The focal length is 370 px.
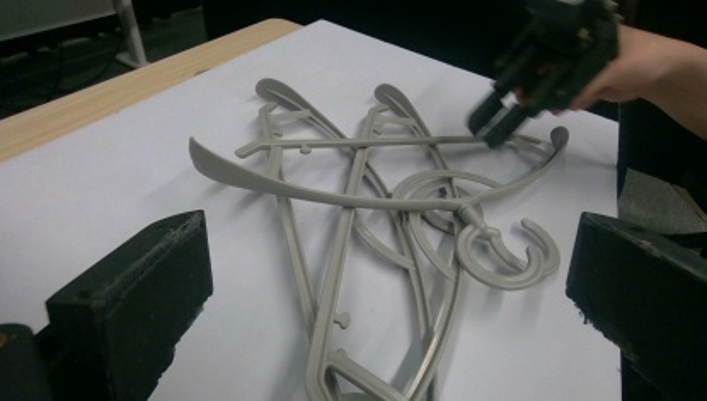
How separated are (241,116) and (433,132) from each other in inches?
8.90

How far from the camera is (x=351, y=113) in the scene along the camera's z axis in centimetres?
45.3

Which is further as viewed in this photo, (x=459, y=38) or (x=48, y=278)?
(x=459, y=38)

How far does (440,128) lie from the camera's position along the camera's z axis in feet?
1.486

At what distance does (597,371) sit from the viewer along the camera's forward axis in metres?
0.254

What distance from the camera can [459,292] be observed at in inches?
10.94

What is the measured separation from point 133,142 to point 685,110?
1.779 ft

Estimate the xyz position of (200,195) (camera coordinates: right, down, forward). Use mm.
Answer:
(-134, -5, 325)

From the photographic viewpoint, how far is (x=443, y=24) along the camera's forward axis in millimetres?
940

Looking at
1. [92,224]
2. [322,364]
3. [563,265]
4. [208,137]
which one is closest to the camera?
[322,364]

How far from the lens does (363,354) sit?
0.243 meters

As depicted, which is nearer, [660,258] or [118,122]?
[660,258]

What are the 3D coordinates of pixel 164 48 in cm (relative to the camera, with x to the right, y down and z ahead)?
(-102.0, -81.9, 198.9)

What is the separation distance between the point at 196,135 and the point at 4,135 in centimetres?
19.6

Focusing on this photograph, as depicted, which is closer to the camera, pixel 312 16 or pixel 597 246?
pixel 597 246

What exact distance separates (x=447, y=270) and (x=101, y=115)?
41.8 centimetres

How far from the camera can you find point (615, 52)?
0.294m

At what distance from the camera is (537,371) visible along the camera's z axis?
9.82 inches

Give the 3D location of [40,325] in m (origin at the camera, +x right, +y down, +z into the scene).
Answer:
(-0.196, 0.078, 0.231)

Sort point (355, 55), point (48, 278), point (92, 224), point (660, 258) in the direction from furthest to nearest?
point (355, 55) → point (92, 224) → point (48, 278) → point (660, 258)

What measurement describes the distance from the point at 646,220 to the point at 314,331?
5.153ft

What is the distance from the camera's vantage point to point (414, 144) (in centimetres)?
41.2

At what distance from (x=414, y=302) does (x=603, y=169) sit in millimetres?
319
